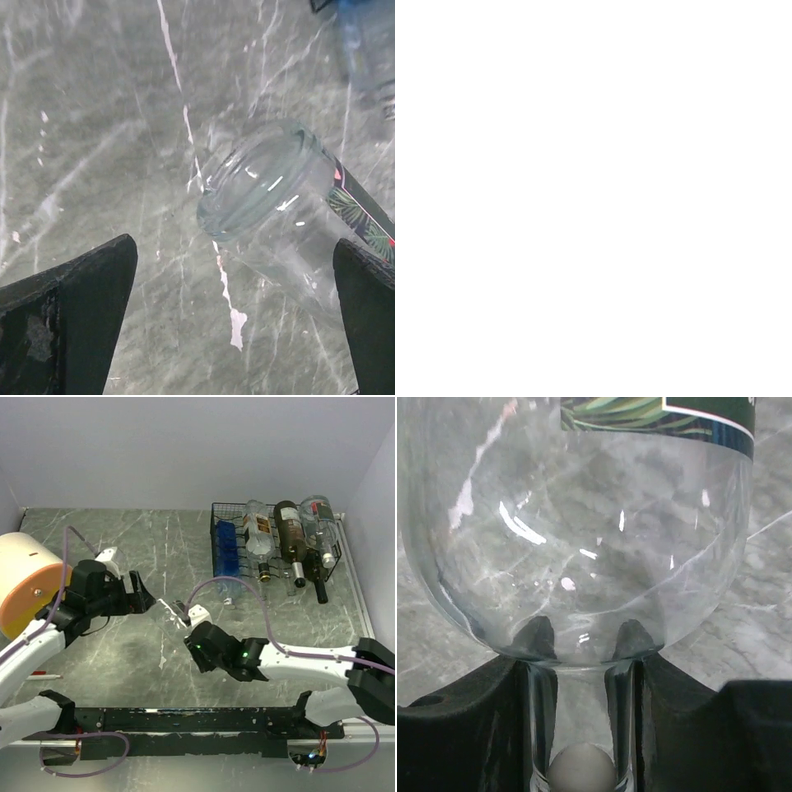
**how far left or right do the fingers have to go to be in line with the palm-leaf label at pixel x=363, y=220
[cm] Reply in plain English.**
For the palm-leaf label at pixel x=363, y=220: 7.4 centimeters to the right.

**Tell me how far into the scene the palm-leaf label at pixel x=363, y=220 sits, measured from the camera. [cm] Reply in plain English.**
It's roughly 21.2 centimeters from the lens.

